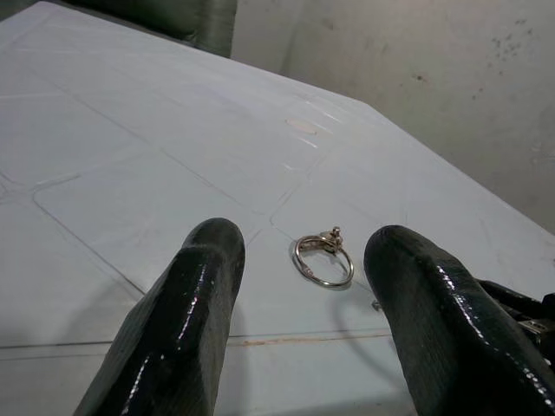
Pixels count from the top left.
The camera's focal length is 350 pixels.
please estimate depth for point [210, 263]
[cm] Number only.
7.3
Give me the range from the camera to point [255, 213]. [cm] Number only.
25.7
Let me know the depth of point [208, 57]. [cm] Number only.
73.1
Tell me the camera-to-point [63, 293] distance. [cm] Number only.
14.4
